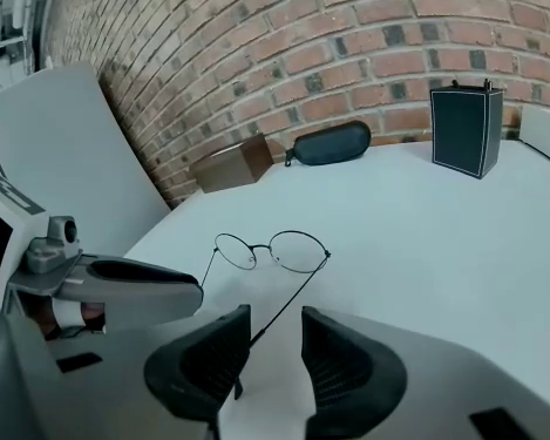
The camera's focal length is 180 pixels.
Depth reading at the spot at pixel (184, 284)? 128 mm
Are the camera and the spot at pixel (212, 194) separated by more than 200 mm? Yep
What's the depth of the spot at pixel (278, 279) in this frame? 183 mm
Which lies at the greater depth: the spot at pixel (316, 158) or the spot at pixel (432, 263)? The spot at pixel (316, 158)
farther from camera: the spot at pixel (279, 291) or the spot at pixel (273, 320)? The spot at pixel (279, 291)
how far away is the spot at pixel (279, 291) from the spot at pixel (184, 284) 90 mm
